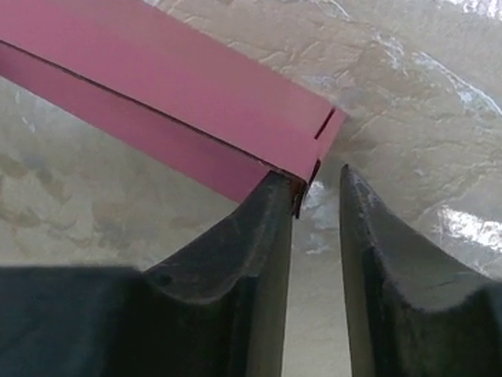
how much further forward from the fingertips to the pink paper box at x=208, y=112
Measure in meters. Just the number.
0.015
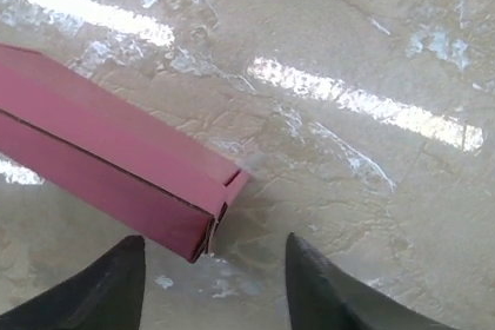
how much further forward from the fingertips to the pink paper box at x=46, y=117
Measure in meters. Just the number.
0.032
